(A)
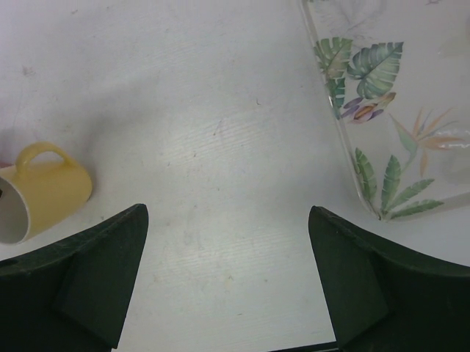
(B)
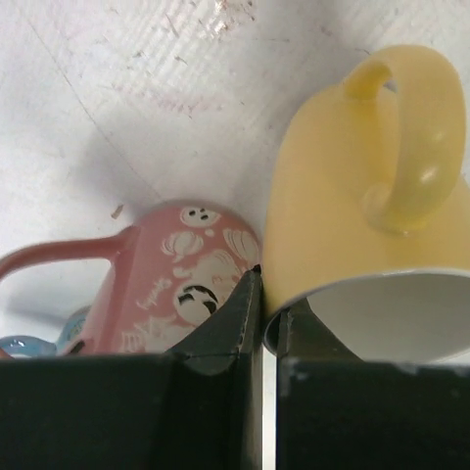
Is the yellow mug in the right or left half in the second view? right
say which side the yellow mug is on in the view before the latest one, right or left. left
